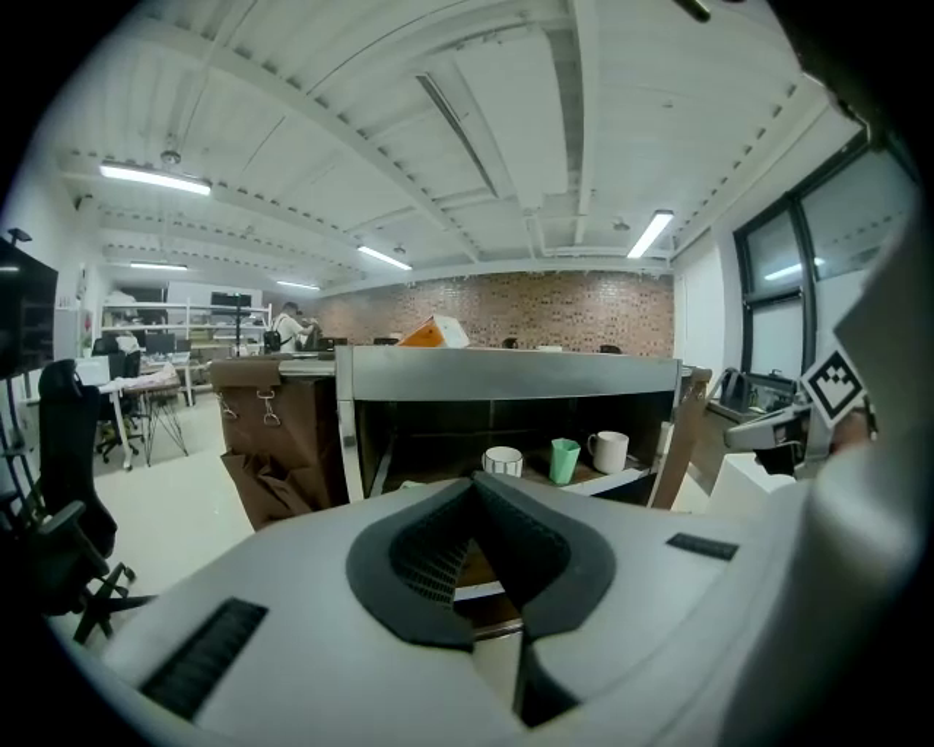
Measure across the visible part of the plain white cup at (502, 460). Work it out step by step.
Real size ≈ 7.9 cm
Edges: (482, 458), (521, 462)
Size in the image = √((521 − 482)² + (462 − 458)²) = 39 px
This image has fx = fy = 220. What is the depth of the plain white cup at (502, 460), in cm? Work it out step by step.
Distance from the camera = focal length × real size / size in the image = 220 × 7.9 / 39 = 44.6 cm
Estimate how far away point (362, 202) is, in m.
2.277
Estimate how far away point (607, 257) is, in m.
3.158
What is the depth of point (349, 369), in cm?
29.0
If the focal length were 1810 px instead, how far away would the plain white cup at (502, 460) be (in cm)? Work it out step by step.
Distance from the camera = focal length × real size / size in the image = 1810 × 7.9 / 39 = 366.6 cm
